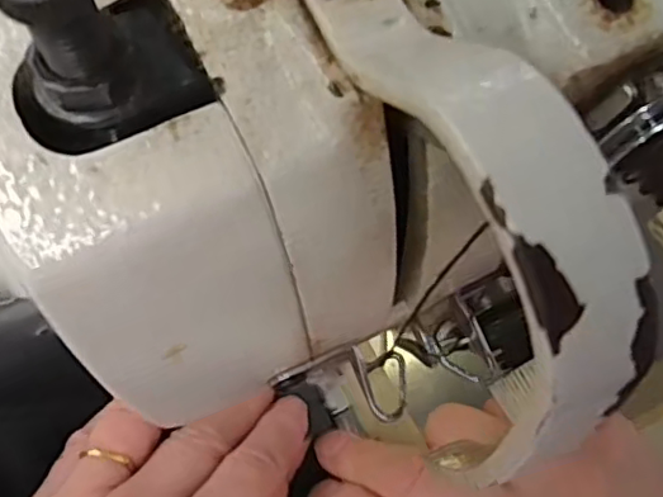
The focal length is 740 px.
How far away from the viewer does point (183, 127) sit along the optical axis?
81 millimetres

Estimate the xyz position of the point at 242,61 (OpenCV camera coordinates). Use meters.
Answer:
(-0.010, -0.021, 0.082)

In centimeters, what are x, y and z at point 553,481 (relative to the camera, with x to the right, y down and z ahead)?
(6.2, 6.6, 20.9)

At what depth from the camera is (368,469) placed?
248mm

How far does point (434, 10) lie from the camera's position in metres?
0.082

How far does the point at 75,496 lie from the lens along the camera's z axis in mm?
211

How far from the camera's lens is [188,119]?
3.19 inches

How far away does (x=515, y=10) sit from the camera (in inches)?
3.37

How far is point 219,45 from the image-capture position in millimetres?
82

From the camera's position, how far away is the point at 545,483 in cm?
21.0

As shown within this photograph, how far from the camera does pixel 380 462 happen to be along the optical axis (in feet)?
0.802

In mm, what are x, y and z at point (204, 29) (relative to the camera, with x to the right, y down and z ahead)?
(-14, -25, 82)
